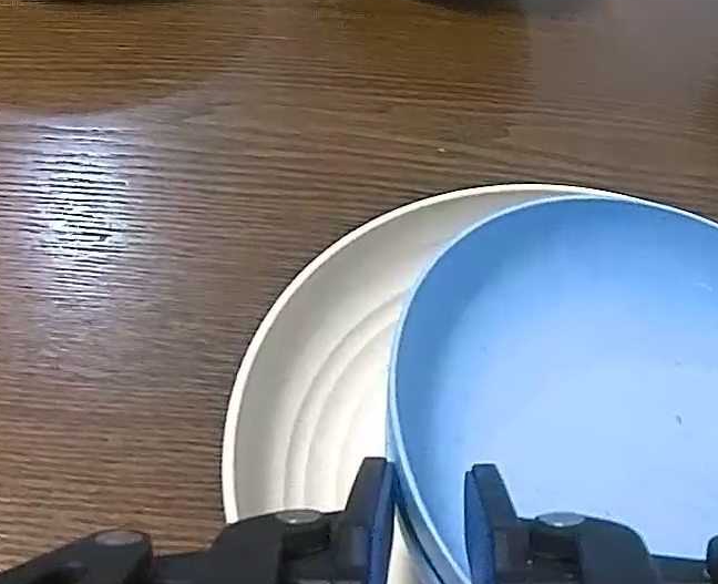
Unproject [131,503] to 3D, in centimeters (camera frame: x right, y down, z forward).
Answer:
(-6.1, 5.6, 20.9)

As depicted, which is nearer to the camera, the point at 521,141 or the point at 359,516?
the point at 359,516

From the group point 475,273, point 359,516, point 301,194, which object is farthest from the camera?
point 301,194

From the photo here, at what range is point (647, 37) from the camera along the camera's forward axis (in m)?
0.41

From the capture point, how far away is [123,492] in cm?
21.1

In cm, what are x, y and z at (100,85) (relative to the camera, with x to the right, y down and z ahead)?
(-10.9, -8.5, 32.9)

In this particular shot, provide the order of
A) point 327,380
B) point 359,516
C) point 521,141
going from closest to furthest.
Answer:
point 359,516, point 327,380, point 521,141

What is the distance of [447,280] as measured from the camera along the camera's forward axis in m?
0.20

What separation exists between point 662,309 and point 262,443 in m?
0.12

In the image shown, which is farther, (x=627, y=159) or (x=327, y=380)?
(x=627, y=159)

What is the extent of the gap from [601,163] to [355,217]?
0.367ft

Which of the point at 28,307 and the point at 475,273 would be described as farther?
the point at 28,307

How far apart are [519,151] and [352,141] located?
0.07m

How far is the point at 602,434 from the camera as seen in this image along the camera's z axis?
20.4cm

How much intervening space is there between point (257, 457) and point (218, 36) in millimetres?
228

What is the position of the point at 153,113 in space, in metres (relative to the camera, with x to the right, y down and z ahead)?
(-0.083, -0.070, 0.319)

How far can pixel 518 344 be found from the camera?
21.0cm

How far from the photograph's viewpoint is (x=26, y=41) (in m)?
0.35

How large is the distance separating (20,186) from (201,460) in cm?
13.2

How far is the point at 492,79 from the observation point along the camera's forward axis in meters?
0.36

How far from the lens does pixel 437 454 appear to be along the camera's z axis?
0.18 metres

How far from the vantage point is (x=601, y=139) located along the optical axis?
1.122ft

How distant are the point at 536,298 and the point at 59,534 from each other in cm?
14.1
